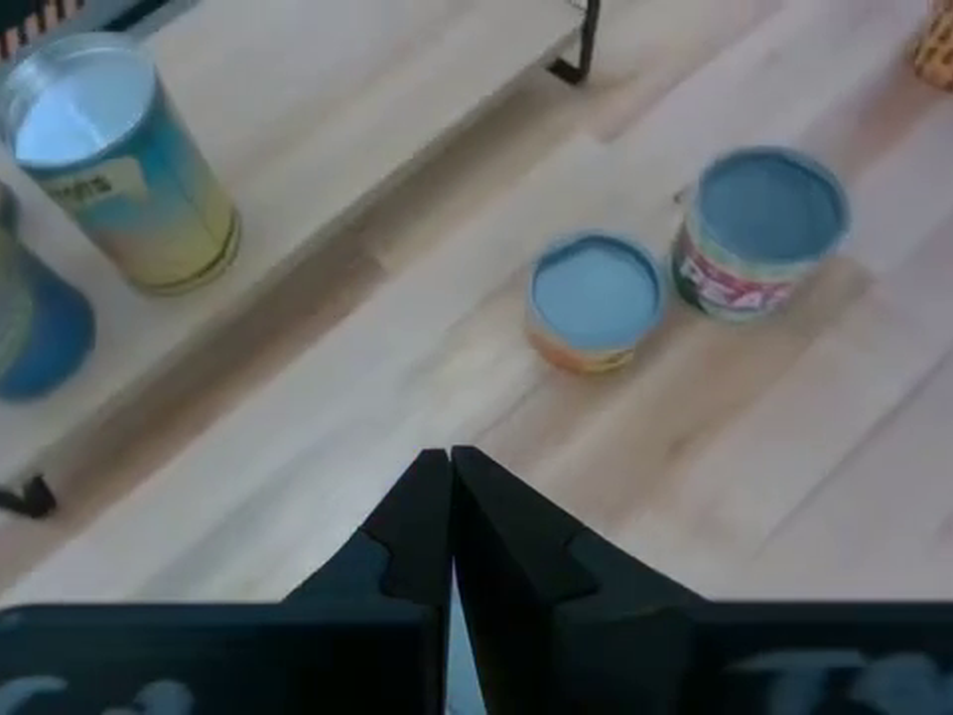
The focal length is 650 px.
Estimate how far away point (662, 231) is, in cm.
35.6
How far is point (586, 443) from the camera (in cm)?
31.6
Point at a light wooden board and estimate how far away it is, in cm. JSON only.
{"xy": [326, 88], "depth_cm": 36.5}
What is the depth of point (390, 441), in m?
0.329
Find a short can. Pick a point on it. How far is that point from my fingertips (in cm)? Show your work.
Where the fingertips would meet: at (446, 477), depth ≈ 11.0 cm
Short can: at (767, 211), depth ≈ 29.3 cm
Forward = object depth − fingertip depth = 29.3 − 11.0 = 18.3 cm
Right of the fingertips ≈ 16.5 cm
Down from the fingertips ≈ -9.0 cm
Distance = √(forward² + right² + down²) = √(18.3² + 16.5² + (-9.0)²) = 26.2 cm
